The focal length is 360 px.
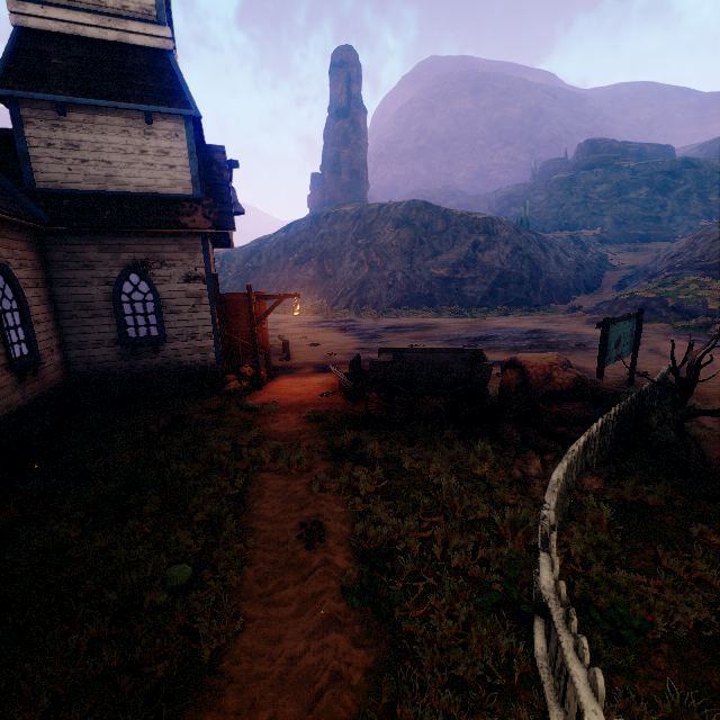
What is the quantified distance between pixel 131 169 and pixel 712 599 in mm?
13826

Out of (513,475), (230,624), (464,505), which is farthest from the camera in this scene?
(513,475)

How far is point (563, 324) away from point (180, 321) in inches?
929

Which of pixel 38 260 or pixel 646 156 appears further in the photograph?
pixel 646 156

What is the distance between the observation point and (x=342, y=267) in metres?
45.8

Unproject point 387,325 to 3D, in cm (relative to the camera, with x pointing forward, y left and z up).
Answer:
(2647, -203, 252)

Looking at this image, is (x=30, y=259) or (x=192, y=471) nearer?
(x=192, y=471)

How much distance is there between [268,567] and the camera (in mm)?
4543

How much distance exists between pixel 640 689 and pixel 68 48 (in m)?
15.4

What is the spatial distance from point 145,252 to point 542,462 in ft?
36.4

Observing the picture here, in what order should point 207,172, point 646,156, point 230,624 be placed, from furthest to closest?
point 646,156 > point 207,172 > point 230,624

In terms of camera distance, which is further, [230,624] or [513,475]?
[513,475]

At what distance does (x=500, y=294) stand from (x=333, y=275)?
821 inches

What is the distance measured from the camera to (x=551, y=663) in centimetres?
313

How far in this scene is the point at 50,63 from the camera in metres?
8.71

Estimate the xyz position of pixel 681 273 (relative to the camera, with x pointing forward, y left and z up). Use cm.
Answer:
(2625, -2342, 628)

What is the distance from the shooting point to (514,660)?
3248 mm

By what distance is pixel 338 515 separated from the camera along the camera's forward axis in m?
5.50

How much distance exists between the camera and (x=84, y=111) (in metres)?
9.08

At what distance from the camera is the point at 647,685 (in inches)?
124

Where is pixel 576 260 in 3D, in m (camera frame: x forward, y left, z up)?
(39.97, -24.04, 11.05)

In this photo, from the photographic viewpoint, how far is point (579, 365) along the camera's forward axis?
13.8 meters

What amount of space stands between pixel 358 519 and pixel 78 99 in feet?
38.1
